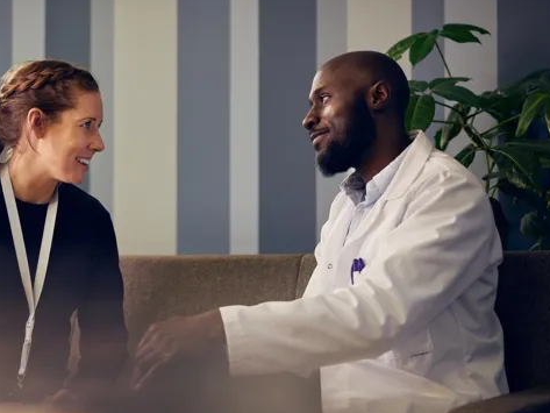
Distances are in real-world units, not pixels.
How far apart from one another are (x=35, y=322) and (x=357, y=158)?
774mm

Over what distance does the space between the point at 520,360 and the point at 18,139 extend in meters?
1.14

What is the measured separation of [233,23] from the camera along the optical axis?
326 cm

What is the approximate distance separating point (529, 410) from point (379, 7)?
2.06 meters

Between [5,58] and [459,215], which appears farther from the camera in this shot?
[5,58]

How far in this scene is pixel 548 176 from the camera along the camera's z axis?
2.78 metres

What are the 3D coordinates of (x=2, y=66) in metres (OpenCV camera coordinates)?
(-1.03, -0.53, 3.52)

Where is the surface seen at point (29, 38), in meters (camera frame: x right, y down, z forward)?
(-0.92, -0.63, 3.48)

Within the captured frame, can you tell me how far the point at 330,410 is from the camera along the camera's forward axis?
1626 mm

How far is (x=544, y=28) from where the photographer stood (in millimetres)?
2921

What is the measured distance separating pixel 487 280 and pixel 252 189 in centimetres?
155

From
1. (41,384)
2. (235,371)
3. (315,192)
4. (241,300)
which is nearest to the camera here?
(235,371)

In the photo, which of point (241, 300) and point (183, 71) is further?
point (183, 71)

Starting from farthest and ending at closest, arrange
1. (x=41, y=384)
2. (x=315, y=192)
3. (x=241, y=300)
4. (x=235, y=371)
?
(x=315, y=192)
(x=241, y=300)
(x=41, y=384)
(x=235, y=371)

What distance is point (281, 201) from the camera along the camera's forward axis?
10.4ft

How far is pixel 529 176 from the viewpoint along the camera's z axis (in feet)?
7.49

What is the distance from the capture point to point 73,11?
3439 mm

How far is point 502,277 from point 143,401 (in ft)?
2.54

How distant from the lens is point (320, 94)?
6.75ft

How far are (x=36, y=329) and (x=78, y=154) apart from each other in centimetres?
39

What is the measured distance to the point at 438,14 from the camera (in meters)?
3.03

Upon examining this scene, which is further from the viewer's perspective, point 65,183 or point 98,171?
point 98,171

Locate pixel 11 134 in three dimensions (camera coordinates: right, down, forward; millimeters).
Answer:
(-574, -157, 2010)
